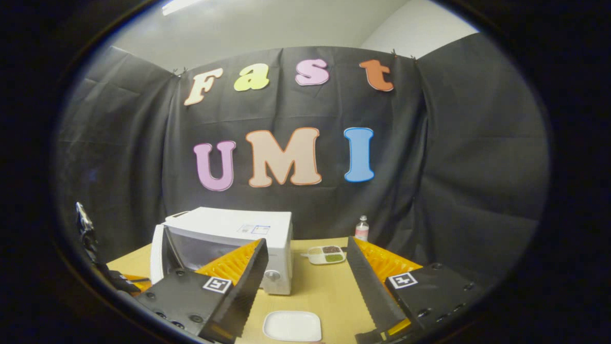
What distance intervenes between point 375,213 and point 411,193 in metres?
0.27

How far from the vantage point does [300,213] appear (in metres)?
0.82

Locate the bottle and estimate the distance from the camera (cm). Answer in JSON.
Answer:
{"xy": [361, 228], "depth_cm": 68.7}

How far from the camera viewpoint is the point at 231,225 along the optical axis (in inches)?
18.17

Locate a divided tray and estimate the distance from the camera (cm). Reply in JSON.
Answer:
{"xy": [325, 254], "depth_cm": 66.4}

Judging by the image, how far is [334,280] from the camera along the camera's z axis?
48.2cm

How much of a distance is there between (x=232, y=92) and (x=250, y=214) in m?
0.76

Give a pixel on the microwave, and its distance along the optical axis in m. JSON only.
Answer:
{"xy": [241, 229], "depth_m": 0.439}

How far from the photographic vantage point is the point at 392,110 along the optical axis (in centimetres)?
78.6

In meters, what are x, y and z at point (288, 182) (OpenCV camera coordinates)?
(-0.083, 0.061, 0.812)

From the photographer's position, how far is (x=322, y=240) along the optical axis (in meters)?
0.83

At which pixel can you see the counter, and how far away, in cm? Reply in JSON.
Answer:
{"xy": [324, 291], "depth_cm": 42.0}

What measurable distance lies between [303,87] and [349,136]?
1.271 feet

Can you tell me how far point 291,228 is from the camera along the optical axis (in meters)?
0.56

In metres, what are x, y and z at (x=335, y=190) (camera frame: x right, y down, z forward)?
(0.151, 0.104, 0.822)

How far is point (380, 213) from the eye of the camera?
837 millimetres

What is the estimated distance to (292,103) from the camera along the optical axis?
2.566 ft

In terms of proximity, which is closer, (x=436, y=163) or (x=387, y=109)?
(x=436, y=163)

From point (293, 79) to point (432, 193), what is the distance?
1048 mm

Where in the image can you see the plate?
(292, 325)
